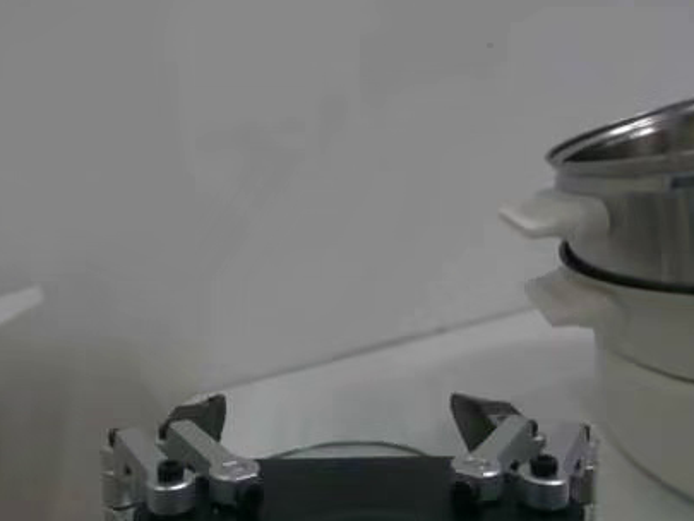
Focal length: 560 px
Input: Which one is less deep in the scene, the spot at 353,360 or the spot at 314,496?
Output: the spot at 314,496
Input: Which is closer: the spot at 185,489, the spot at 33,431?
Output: the spot at 185,489
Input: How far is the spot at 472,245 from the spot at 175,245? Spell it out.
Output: thirty-seven centimetres
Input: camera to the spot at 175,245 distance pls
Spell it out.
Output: seventy centimetres
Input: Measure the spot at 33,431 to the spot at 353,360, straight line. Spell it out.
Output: forty-six centimetres
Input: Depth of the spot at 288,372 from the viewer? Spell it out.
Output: seventy-two centimetres
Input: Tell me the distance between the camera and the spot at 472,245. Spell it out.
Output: seventy-one centimetres
